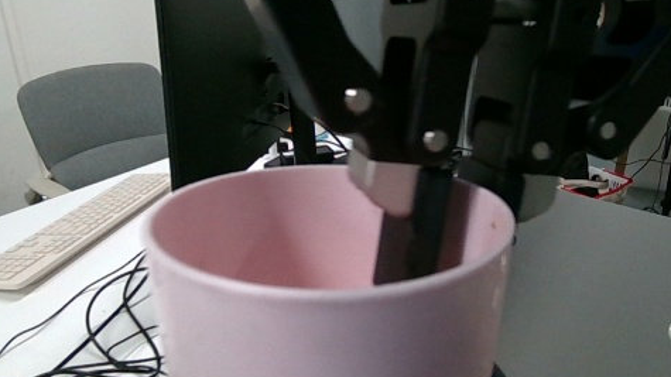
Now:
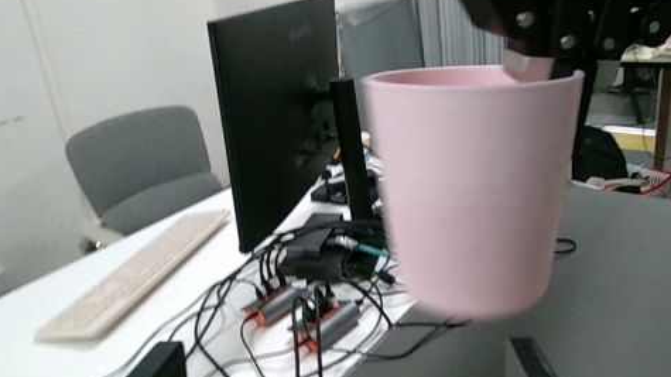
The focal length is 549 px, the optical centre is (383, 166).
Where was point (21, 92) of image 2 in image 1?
out of view
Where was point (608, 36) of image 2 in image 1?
moved
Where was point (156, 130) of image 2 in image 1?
[116, 86]
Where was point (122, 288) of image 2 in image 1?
[55, 243]
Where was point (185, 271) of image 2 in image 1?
[124, 231]
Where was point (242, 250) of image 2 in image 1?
hidden
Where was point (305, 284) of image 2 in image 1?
hidden
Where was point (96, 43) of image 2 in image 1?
out of view
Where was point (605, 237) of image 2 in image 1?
[545, 235]
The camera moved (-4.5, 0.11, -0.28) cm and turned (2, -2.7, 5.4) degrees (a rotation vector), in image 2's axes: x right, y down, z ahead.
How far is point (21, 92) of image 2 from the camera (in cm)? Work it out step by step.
Match in image 1: out of view, so can't triangulate
Depth: about 195.9 cm
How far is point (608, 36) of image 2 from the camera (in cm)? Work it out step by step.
Match in image 1: it moved, so can't triangulate
Depth: about 21.4 cm
